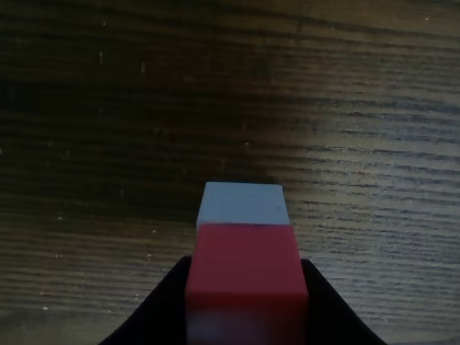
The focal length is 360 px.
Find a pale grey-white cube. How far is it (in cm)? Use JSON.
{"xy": [238, 203], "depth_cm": 10.7}
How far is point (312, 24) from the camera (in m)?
0.107
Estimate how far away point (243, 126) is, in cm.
11.6
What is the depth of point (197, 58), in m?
0.109
